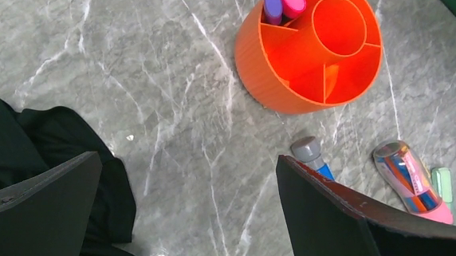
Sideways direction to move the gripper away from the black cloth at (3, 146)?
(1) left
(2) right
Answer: (2) right
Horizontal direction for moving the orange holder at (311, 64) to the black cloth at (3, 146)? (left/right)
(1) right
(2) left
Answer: (2) left
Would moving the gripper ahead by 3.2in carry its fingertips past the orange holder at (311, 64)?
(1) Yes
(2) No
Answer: (2) No
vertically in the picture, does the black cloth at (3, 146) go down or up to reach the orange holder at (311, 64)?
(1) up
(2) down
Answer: (1) up
